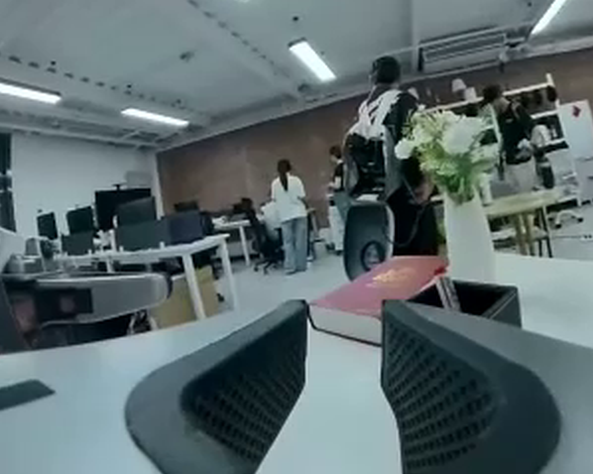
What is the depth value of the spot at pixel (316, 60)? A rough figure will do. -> about 3.0 metres
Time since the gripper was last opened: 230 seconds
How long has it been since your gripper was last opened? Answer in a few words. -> 230 seconds
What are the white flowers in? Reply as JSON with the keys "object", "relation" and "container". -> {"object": "white flowers", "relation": "in", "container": "white vase"}
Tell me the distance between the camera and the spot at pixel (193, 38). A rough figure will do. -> about 2.7 metres
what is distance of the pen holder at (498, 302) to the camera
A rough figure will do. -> about 0.2 metres
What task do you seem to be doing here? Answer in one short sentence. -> You seem to be reaching with the open gripper towards a red item on the table, perhaps to pick it up.
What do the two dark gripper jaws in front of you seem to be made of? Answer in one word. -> Plastic
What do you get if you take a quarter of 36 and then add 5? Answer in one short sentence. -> A quarter of 36 is 9, and adding 5 gives 14.
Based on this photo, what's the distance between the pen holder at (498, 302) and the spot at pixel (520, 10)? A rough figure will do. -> about 4.7 metres
